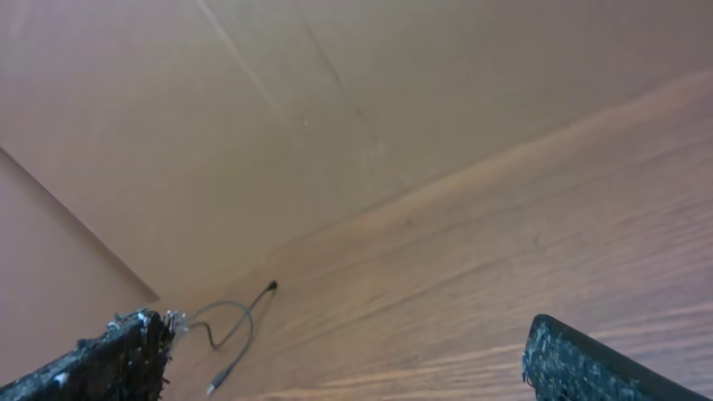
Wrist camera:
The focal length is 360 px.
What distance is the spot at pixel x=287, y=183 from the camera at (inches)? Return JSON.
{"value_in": 29.7}
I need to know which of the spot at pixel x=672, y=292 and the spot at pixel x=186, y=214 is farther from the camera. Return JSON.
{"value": "spot at pixel x=186, y=214"}
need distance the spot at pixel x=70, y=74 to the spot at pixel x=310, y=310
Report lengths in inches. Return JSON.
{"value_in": 26.5}
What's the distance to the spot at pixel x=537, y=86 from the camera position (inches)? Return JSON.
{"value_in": 22.3}
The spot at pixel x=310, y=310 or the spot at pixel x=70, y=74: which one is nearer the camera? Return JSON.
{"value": "spot at pixel x=310, y=310"}
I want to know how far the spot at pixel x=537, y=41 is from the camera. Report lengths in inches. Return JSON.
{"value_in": 21.1}
